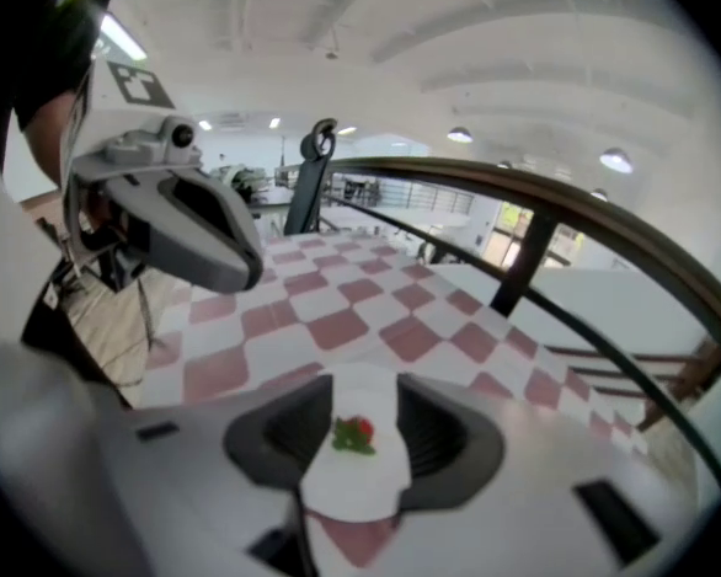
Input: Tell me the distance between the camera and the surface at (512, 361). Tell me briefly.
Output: It's about 235mm away.
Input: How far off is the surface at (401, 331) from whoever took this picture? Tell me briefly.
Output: Estimated at 277mm.
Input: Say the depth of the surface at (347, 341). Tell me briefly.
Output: 251mm or so.
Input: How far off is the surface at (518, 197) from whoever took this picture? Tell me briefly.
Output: The camera is 305mm from the surface at (518, 197).
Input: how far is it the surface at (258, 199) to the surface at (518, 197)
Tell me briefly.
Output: Best guess: 1375mm.
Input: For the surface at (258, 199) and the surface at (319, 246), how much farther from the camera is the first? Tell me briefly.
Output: Roughly 580mm farther from the camera.
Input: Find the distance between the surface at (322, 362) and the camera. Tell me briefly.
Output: Roughly 218mm from the viewpoint.
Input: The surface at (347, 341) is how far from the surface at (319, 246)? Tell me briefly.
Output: It comes to 351mm.
